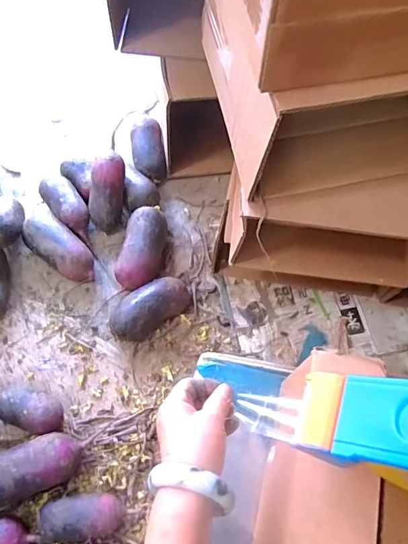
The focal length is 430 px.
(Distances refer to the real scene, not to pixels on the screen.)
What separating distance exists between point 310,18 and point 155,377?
507 mm

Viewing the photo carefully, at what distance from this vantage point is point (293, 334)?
678 millimetres

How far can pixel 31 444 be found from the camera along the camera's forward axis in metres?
0.548

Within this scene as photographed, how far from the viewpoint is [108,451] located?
0.587 m

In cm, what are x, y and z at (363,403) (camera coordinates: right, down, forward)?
(11.2, 9.2, 30.3)

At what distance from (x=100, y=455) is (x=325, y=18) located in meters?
0.563

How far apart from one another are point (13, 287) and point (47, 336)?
109 millimetres

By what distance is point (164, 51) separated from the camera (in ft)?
2.141

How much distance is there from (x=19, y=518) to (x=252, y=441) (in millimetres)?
316

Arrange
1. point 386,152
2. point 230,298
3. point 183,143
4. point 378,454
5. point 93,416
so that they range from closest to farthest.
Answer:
point 378,454 → point 386,152 → point 93,416 → point 230,298 → point 183,143

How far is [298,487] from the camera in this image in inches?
13.64

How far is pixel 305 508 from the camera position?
0.338 metres

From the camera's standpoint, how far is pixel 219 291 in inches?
27.71

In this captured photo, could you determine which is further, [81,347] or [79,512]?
[81,347]

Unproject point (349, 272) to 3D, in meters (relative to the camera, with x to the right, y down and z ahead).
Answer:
(0.202, 0.001, 0.596)

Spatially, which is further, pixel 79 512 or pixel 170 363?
pixel 170 363

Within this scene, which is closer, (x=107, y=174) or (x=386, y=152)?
(x=386, y=152)

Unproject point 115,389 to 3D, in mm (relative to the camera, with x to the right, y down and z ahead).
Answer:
(-131, 174, 631)

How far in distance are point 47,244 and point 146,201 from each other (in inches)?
7.00

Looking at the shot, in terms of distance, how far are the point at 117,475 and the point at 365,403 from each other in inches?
15.73

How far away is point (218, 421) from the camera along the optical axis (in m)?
0.378

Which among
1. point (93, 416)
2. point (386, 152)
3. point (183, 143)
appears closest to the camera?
point (386, 152)

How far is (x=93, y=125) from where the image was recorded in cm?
84.0
